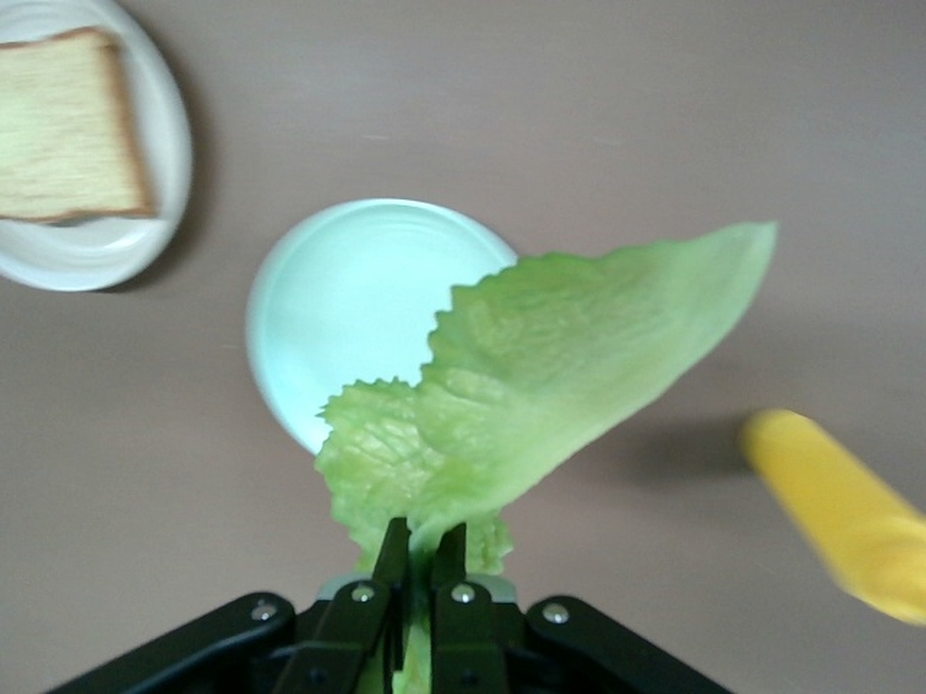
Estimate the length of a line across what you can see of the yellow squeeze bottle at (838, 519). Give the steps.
Real span ≈ 5.2 cm
Edges: (814, 549), (877, 475)
Span in the image = sqrt((877 - 814)^2 + (549 - 475)^2) = 97 px
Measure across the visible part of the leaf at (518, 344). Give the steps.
Real span ≈ 5.7 cm
Edges: (457, 286), (606, 429)
Span in the image = sqrt((606 - 457)^2 + (429 - 286)^2) = 207 px
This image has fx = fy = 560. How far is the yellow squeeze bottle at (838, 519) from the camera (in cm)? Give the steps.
Depth = focal length * real span / span in the image = 560 * 5.2 / 97 = 30.0 cm
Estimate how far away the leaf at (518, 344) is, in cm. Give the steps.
Depth = focal length * real span / span in the image = 560 * 5.7 / 207 = 15.4 cm
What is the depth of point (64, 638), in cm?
51.6
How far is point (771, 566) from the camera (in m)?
0.413
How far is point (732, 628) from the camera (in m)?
0.431
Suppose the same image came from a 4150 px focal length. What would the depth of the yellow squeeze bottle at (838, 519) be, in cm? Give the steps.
Depth = focal length * real span / span in the image = 4150 * 5.2 / 97 = 222.5 cm
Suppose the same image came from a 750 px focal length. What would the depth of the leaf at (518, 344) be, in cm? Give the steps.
Depth = focal length * real span / span in the image = 750 * 5.7 / 207 = 20.7 cm
